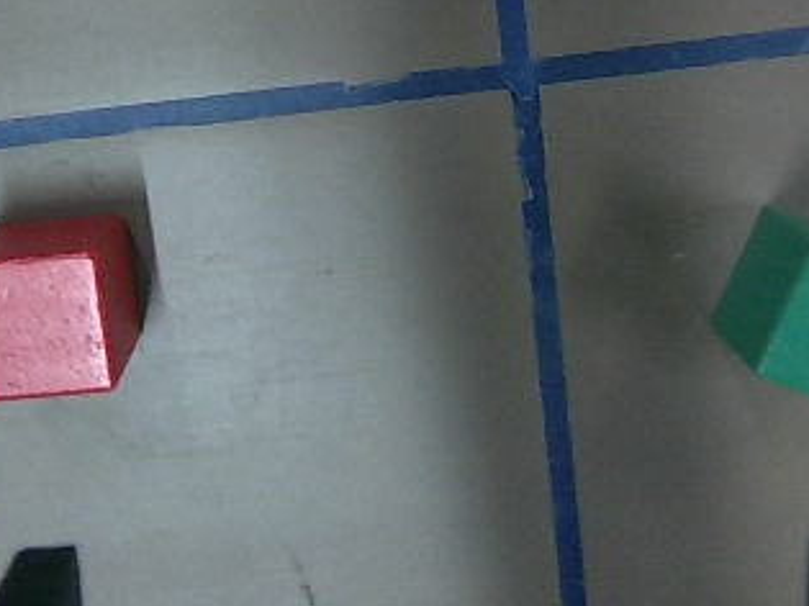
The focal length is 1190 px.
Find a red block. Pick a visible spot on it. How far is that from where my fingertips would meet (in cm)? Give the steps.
Where the fingertips would meet: pixel (435, 564), depth ≈ 16.0 cm
Red block: pixel (47, 306), depth ≈ 38.9 cm
Ahead = object depth - fingertip depth = 38.9 - 16.0 = 22.9 cm
Right of the fingertips ≈ -11.0 cm
Down from the fingertips ≈ -0.1 cm
Straight-line distance = sqrt(ahead^2 + right^2 + down^2) = sqrt(22.9^2 + (-11.0)^2 + (-0.1)^2) = 25.4 cm
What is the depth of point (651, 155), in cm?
43.1
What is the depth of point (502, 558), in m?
0.46
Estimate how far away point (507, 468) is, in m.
0.46
